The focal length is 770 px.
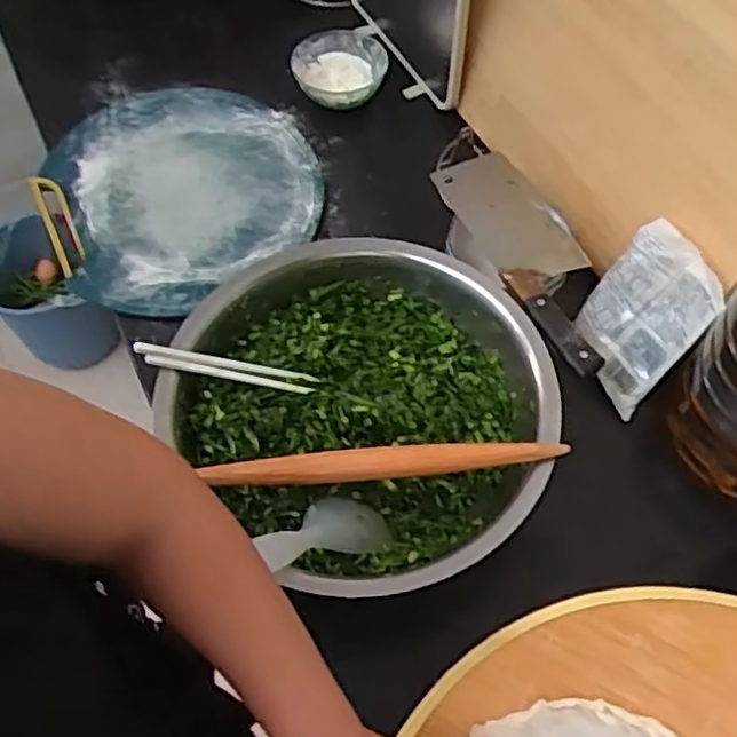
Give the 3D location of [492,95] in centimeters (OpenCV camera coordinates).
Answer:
(15.2, -33.4, 94.6)

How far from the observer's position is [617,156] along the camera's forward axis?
0.83 metres

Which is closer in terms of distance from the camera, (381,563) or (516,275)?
(381,563)

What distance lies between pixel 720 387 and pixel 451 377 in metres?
0.24

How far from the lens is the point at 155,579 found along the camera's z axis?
40.7cm

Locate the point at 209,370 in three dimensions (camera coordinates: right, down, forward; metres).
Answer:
(-0.141, 0.002, 0.686)

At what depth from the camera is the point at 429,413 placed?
70.1 cm

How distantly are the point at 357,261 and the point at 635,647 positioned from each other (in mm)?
418

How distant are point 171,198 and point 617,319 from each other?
524 mm

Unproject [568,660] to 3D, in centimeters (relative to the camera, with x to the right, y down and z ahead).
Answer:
(14.2, 20.7, 54.8)

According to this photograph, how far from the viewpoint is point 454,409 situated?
72.4 centimetres

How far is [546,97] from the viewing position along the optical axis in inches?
35.37

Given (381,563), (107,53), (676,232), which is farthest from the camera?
(107,53)

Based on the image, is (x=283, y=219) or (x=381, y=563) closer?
(x=381, y=563)

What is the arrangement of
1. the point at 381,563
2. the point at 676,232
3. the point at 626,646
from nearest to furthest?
1. the point at 626,646
2. the point at 381,563
3. the point at 676,232

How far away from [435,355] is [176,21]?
70.9cm

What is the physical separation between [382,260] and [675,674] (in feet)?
1.43

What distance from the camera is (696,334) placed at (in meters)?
0.69

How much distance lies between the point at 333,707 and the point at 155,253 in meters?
0.56

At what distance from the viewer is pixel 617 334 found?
75.3 cm

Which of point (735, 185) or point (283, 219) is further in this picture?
point (283, 219)

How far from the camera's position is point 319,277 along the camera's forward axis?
762 mm

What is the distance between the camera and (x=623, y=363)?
0.75 meters
